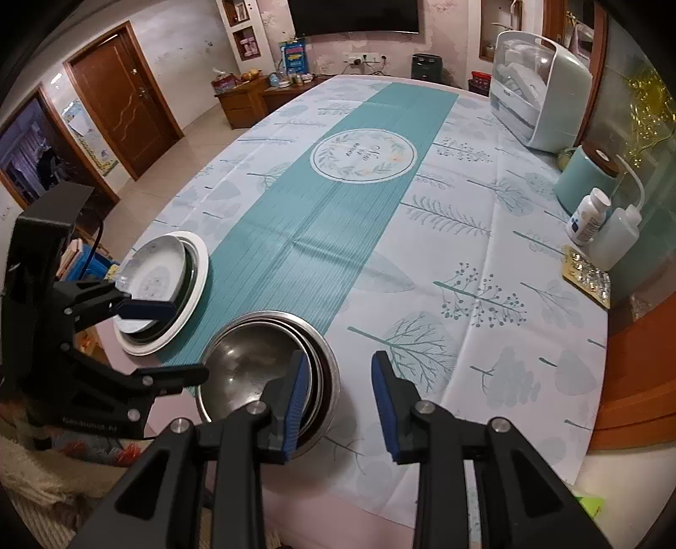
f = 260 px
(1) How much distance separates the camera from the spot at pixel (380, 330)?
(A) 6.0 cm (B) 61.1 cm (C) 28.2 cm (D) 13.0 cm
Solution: C
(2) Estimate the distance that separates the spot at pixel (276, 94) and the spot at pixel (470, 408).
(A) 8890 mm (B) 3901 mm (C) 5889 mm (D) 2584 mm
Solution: D
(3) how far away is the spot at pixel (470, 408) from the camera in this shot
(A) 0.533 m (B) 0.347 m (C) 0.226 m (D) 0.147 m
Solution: C
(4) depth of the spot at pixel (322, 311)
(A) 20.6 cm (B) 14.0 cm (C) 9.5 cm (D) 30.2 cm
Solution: D
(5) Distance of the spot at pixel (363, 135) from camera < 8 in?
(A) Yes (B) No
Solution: B
